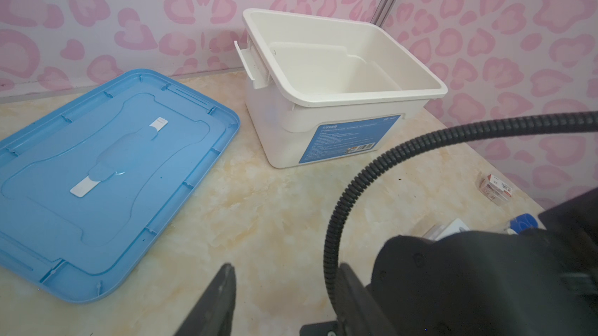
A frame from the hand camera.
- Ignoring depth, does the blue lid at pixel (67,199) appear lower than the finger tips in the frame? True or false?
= False
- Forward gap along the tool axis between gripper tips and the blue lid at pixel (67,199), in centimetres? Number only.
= 18
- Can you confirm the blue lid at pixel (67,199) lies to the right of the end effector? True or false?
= False
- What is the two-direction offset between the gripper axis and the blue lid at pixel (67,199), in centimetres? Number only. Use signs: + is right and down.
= -27, 11
